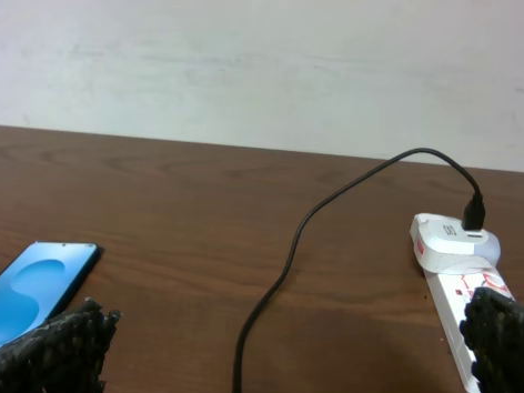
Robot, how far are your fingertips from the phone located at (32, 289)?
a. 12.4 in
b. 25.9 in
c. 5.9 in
a. 12.4 in
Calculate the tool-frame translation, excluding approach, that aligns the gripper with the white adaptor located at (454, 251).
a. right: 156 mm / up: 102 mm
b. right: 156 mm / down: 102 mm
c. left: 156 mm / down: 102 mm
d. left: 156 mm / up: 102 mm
b. right: 156 mm / down: 102 mm
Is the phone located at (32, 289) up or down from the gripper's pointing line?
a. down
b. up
a. down
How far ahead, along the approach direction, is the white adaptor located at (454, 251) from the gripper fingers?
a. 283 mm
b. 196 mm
b. 196 mm
